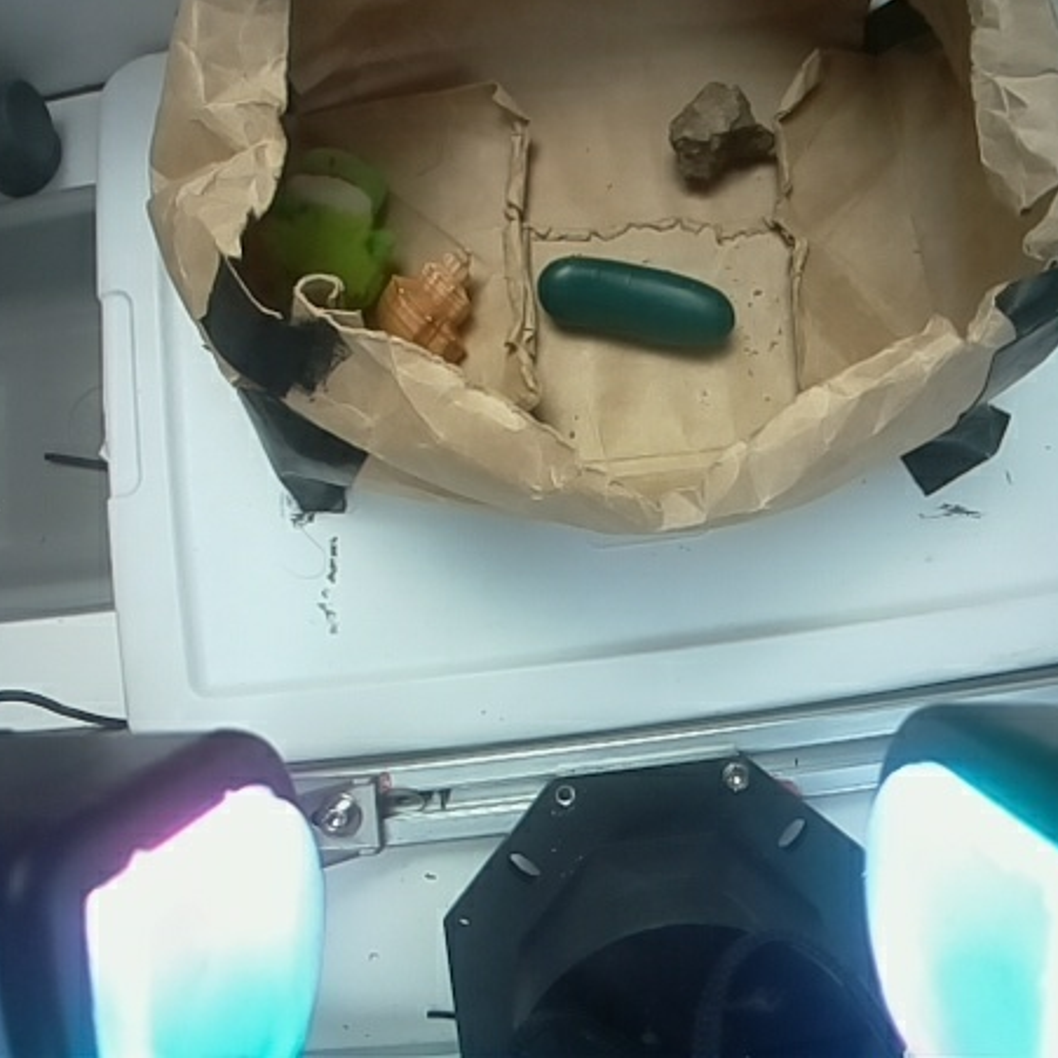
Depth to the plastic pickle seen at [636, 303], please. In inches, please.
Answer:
~11.2in
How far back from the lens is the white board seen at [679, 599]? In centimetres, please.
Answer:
~29.4cm
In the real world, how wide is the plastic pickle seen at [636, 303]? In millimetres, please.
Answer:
~28mm
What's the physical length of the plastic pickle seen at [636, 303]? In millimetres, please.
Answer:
~74mm
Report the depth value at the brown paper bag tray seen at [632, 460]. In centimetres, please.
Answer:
~29.8cm
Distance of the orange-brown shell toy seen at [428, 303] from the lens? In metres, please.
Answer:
~0.278m
